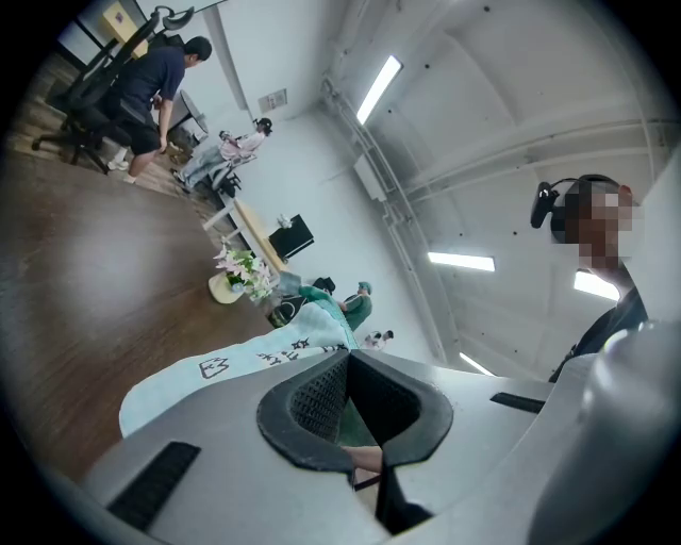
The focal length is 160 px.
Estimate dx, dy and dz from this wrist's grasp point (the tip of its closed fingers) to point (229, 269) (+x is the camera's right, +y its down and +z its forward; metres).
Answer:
(-0.374, -0.060, 0.331)

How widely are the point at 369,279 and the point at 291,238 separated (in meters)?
2.434

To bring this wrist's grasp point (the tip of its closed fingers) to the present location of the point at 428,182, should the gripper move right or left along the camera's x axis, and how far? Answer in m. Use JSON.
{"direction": "right", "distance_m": 1.409}

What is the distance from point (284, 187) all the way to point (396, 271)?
332.3cm

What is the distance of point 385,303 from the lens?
13.520 ft

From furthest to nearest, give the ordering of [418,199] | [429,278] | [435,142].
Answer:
[429,278] > [418,199] > [435,142]

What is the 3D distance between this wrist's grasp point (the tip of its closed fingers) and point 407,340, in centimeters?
520.9

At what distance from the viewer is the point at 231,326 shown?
0.459 meters

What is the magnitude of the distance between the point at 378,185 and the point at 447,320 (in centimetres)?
448.3

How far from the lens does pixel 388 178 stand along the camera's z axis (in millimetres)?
2813

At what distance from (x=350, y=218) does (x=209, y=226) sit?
9.153 feet

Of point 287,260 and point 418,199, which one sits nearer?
point 287,260

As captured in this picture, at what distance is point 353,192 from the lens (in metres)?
3.485

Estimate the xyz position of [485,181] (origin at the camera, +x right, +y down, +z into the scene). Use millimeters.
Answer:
(2064, -1340, 1745)

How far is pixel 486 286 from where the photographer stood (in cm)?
283.2

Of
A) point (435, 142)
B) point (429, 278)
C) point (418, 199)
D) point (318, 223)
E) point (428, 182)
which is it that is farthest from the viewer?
point (429, 278)

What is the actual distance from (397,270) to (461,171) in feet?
8.658

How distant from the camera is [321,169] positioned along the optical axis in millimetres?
3235

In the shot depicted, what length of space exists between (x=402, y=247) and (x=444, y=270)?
5.040ft

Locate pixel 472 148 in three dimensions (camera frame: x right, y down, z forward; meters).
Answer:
(1.656, -1.615, 1.458)

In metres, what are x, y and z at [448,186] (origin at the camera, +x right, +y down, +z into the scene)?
(1.783, -1.486, 2.341)

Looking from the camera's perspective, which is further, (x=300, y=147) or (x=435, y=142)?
(x=300, y=147)

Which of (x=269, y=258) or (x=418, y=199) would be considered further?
(x=418, y=199)

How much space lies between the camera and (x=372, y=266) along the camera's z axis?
3.869 m

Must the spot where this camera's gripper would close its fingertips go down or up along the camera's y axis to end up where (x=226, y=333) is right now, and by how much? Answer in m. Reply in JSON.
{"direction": "down", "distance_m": 0.139}

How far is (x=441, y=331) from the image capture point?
15.008 feet

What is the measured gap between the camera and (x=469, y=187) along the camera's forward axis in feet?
6.733
